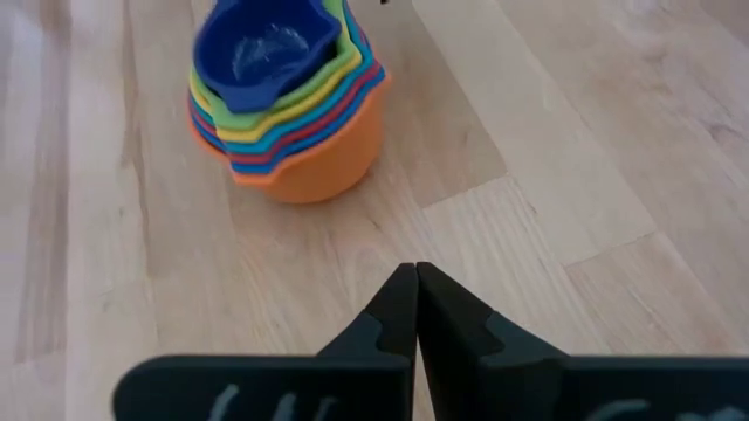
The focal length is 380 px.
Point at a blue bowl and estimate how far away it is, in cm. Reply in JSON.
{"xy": [263, 42], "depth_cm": 16.0}
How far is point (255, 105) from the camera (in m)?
0.134
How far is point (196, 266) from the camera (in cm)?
18.8
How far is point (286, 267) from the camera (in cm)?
18.1
